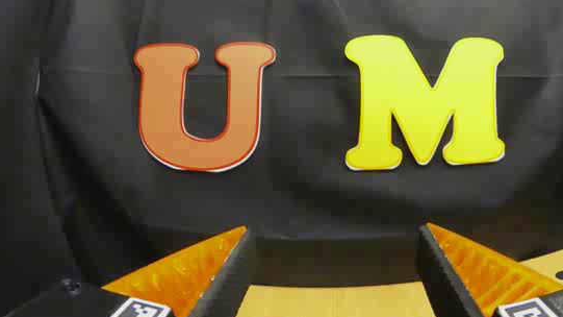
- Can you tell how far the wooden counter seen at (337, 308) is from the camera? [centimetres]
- 64.4 cm.
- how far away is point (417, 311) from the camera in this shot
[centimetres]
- 58.8 cm.
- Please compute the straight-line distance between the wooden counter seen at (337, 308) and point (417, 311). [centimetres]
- 16.5 cm.
